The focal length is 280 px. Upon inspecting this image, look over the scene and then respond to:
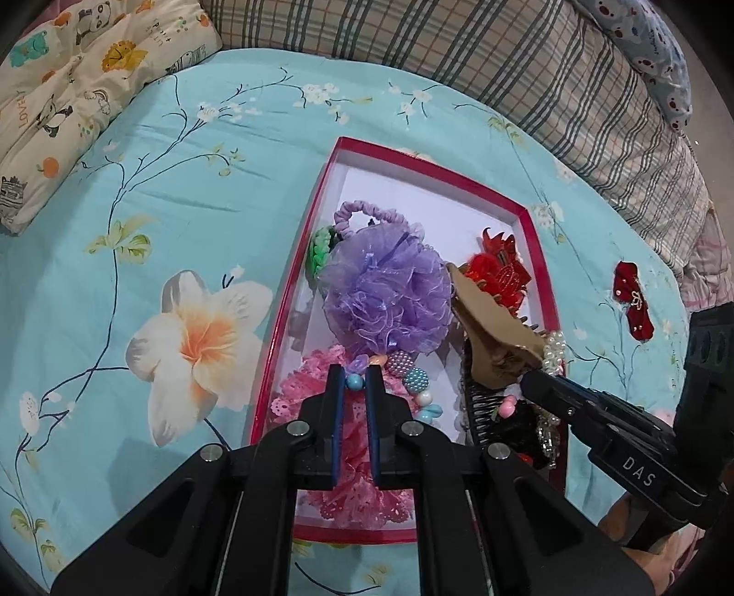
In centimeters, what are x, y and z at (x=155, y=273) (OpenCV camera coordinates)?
(-13.5, -1.8, 15.9)

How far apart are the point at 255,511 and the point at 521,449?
152mm

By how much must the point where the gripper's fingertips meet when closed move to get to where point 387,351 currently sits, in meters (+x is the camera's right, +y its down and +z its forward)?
(0.017, -0.010, 0.006)

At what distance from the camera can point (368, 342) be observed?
13.3cm

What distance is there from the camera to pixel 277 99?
10.06 inches

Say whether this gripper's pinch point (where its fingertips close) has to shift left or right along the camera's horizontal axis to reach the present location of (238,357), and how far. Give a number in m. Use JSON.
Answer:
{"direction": "left", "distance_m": 0.065}

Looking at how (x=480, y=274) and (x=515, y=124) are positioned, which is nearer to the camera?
(x=480, y=274)

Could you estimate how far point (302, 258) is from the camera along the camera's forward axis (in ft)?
0.559

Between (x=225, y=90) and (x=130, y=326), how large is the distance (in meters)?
0.288

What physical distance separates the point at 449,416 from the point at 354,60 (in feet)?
1.527

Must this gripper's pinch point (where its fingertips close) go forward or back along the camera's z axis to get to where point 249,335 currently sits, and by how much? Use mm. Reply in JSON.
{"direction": "forward", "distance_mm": 29}

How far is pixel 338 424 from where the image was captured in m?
0.084

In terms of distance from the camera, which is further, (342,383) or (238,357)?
(238,357)

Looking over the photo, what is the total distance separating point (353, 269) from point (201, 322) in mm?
99

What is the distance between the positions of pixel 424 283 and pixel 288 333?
82 millimetres

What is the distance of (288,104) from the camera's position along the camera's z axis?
256 mm

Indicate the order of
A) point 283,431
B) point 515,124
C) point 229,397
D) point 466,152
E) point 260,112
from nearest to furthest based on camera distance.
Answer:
point 283,431 → point 229,397 → point 260,112 → point 466,152 → point 515,124

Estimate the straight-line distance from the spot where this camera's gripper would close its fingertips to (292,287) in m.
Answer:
0.062

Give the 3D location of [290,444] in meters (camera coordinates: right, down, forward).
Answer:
(-0.018, 0.041, 0.071)

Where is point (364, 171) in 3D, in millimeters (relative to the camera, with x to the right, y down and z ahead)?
(10, -122, 248)

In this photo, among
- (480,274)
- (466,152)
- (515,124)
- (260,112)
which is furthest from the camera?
(515,124)

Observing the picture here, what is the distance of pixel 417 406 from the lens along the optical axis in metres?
0.141

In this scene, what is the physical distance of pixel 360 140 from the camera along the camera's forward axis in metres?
0.228

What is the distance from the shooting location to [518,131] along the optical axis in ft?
1.056

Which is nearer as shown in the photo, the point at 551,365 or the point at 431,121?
the point at 551,365

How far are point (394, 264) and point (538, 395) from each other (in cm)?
11.5

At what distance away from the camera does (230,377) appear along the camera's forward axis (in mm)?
143
